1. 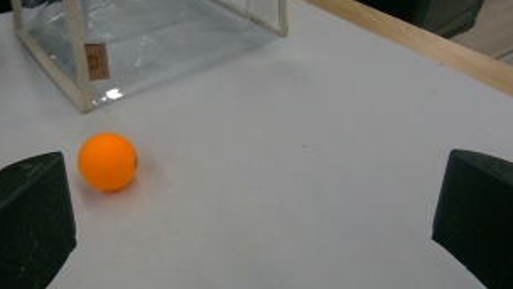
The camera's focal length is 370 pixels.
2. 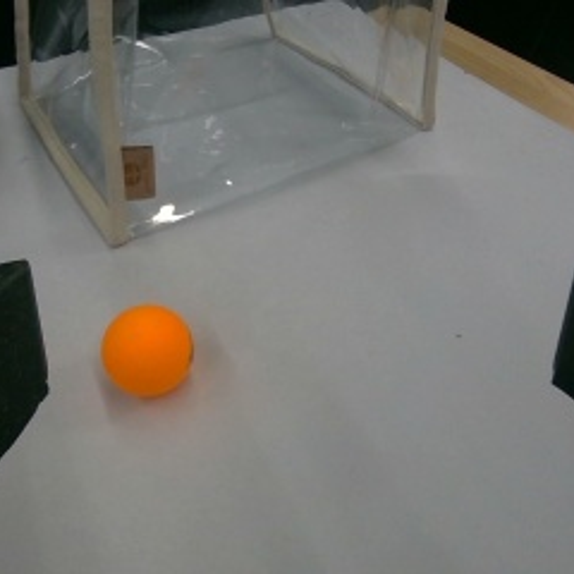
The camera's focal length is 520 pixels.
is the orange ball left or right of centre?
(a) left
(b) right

a

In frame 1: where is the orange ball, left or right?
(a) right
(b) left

b

